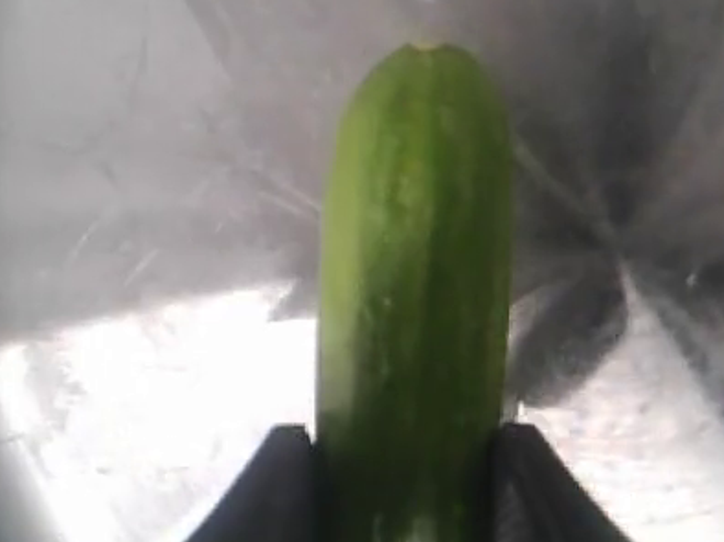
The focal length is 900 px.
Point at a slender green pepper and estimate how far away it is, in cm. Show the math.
Pixel: (416, 293)
Endpoints: (316, 385), (501, 391)
Size in the image = √((501 − 316)² + (391 − 385)²) = 185 px
Actual size ≈ 2.3 cm
Depth = focal length × actual size ÷ size in the image = 900 × 2.3 ÷ 185 = 11.2 cm
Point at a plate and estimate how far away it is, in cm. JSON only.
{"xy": [85, 125], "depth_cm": 14.7}
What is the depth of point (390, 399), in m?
0.104
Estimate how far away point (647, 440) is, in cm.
13.8
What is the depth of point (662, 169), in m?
0.130
